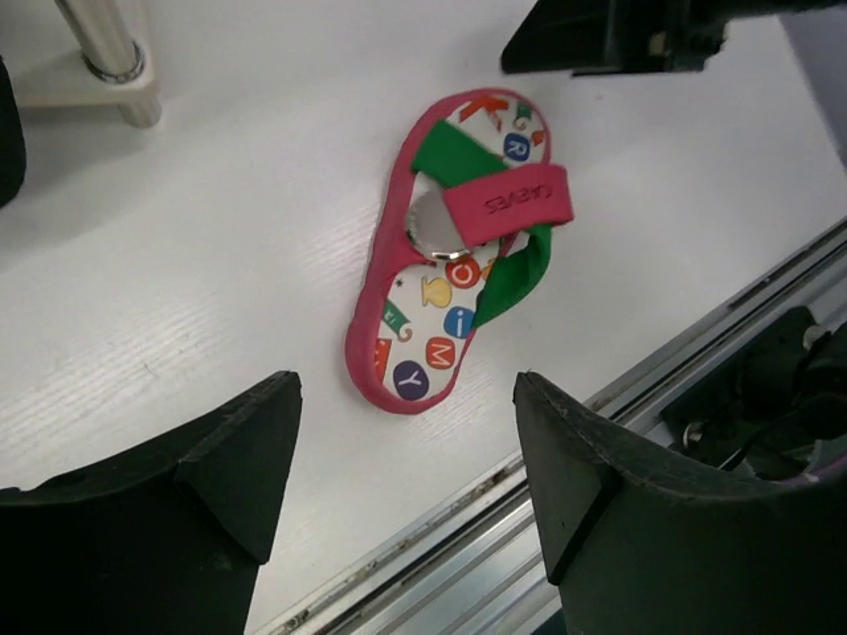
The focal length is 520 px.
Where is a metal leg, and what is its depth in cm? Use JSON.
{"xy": [113, 56], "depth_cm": 26.5}
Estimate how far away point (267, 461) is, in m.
0.119
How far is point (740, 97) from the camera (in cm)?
50.6
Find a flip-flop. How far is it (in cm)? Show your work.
Pixel: (481, 142)
Endpoints: (371, 399), (530, 102)
Size in the image = √((530 - 371)² + (399 - 102)²) = 337 px
Real size ≈ 25.4 cm
Distance from the camera = focal length × real size / size in the image = 520 × 25.4 / 337 = 39.2 cm
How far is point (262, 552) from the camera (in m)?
0.115
